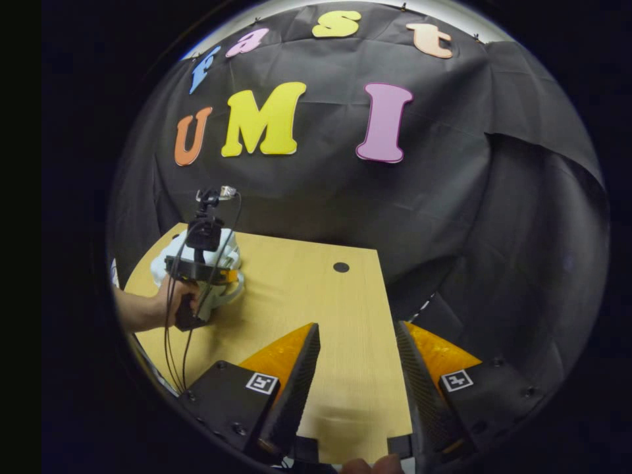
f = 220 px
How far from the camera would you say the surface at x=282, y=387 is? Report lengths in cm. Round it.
approx. 7 centimetres

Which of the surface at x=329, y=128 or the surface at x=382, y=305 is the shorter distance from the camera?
the surface at x=382, y=305

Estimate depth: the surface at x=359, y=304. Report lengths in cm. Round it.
approx. 51 centimetres

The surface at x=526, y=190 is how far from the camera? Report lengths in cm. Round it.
approx. 40 centimetres

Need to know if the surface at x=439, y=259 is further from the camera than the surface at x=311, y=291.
yes

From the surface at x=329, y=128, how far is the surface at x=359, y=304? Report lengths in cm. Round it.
approx. 61 centimetres

